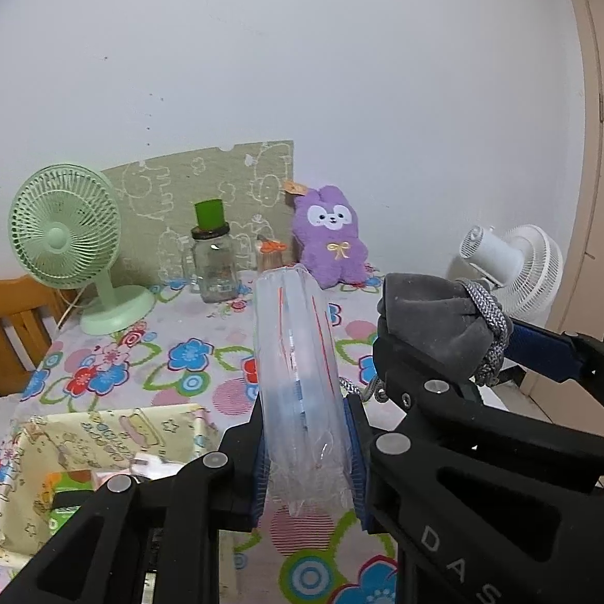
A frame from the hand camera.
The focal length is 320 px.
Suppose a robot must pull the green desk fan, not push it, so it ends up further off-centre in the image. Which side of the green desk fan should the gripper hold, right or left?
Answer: Left
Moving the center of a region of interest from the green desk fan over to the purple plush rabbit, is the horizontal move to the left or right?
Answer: Right
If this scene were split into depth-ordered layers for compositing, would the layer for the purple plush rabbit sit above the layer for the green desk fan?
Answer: No
